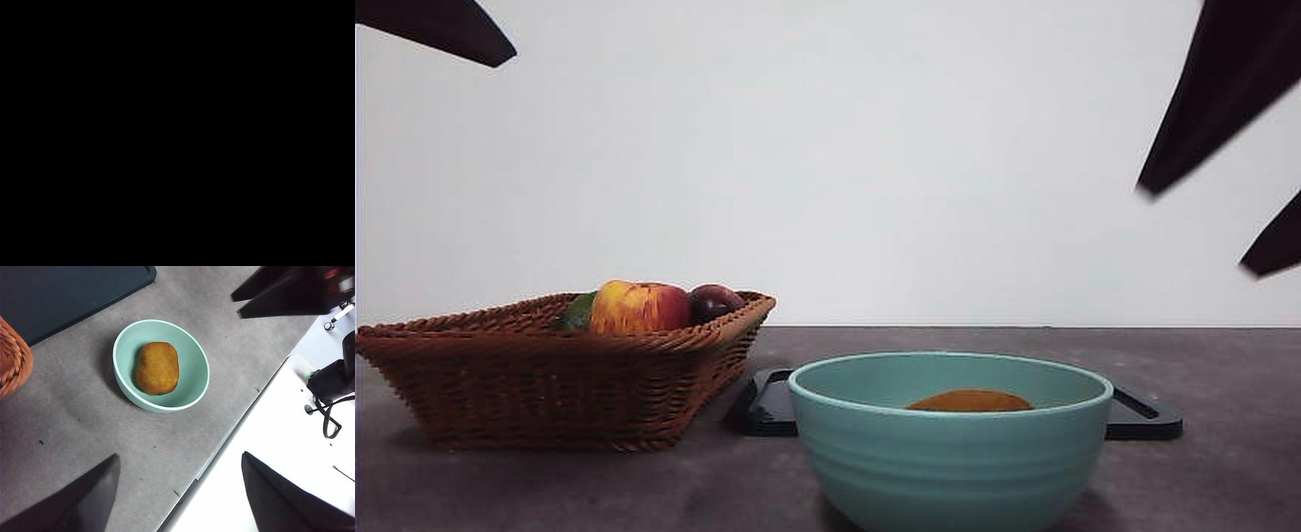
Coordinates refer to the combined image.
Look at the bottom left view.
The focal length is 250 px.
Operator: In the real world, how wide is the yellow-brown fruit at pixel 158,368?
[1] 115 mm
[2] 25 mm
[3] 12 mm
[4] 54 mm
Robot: [4] 54 mm
